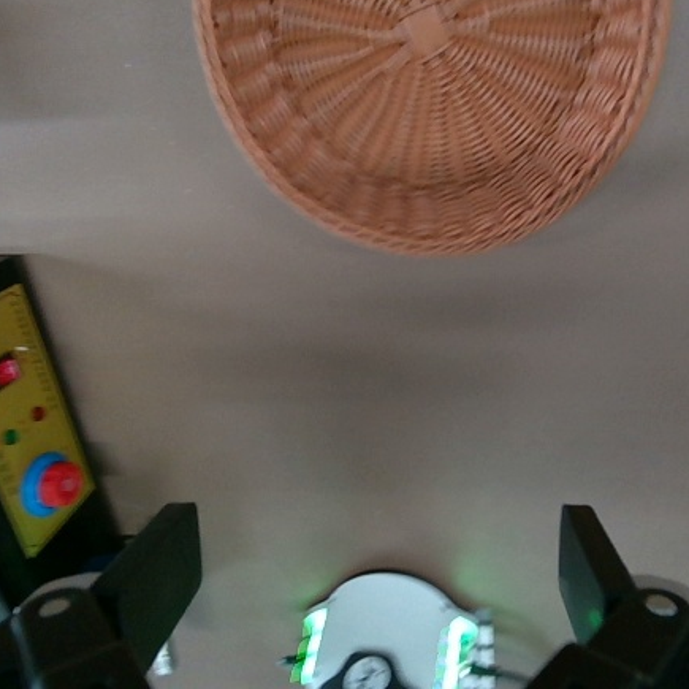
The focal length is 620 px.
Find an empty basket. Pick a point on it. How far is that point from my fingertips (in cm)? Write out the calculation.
Where the fingertips would meet: pixel (384, 513), depth ≈ 16.3 cm
Empty basket: pixel (426, 72), depth ≈ 42.5 cm
Forward = object depth - fingertip depth = 42.5 - 16.3 = 26.2 cm
Right of the fingertips ≈ 1.0 cm
Down from the fingertips ≈ -22.2 cm
Straight-line distance = √(forward² + right² + down²) = √(26.2² + 1.0² + (-22.2)²) = 34.4 cm
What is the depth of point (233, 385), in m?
0.576
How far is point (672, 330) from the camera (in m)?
0.501
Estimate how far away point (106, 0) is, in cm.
44.1
